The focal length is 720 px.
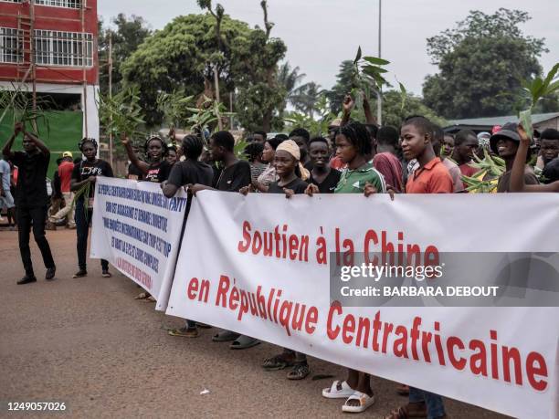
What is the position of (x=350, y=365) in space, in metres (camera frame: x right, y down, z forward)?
(0.45, 1.00, 4.59)

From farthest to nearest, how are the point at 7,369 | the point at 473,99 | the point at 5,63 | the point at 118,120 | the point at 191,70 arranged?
1. the point at 473,99
2. the point at 191,70
3. the point at 5,63
4. the point at 118,120
5. the point at 7,369

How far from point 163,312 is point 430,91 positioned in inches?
2443

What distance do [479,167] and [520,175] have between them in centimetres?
185

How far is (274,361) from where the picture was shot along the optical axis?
5543 mm

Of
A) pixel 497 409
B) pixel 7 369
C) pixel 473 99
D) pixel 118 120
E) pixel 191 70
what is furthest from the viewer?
pixel 473 99

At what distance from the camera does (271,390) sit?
501 centimetres

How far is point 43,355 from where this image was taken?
5.86m

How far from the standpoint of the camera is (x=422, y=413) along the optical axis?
14.3 ft

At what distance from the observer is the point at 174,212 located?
6.81m

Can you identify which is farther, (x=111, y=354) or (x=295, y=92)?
(x=295, y=92)

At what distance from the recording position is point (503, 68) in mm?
61594

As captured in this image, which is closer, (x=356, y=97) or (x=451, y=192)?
(x=451, y=192)

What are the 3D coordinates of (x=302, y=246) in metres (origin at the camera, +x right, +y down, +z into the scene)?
(0.16, 0.26, 5.02)

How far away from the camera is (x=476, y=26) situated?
7006 centimetres

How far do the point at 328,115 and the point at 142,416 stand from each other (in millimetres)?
7888

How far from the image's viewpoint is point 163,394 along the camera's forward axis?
4.88 metres

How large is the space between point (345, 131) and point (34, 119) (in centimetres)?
553

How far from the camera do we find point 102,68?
45188 mm

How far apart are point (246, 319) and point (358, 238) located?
1.39 m

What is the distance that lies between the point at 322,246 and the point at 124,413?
65.9 inches

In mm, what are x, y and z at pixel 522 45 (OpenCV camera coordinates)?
(21715, -14722, 64125)

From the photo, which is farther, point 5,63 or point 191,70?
point 191,70
